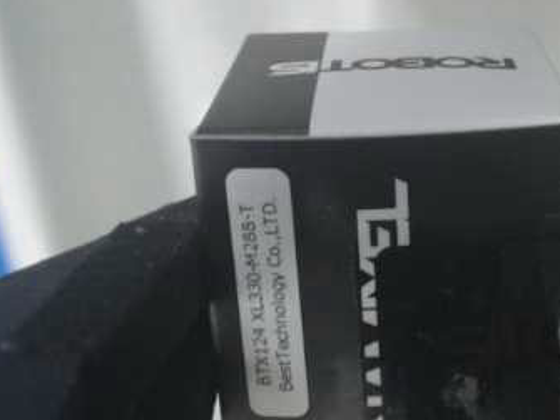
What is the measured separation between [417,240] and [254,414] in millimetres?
31

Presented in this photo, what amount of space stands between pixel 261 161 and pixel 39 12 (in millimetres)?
96

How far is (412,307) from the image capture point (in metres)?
0.129

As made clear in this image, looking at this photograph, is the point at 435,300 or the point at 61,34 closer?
the point at 435,300

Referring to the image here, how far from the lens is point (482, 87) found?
0.135 meters

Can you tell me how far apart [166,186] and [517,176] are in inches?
4.93

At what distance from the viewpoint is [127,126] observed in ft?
0.741

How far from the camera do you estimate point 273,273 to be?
130 mm

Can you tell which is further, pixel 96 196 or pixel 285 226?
pixel 96 196

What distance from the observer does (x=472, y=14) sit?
0.213 metres

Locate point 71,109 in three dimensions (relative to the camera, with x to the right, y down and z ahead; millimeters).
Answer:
(-39, -19, 213)

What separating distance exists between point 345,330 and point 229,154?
25 millimetres

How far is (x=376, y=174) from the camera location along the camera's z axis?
0.403 ft

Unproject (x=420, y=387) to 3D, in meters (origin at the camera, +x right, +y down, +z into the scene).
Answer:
(0.017, 0.021, 0.133)

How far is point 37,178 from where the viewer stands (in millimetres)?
208

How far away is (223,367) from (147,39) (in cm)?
10.7

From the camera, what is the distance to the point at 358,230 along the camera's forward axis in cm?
12.6

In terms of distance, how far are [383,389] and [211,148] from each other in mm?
36

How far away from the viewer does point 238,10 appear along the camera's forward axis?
223mm

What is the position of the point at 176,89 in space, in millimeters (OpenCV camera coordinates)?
(-21, -25, 232)

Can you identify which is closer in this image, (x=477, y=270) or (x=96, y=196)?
(x=477, y=270)
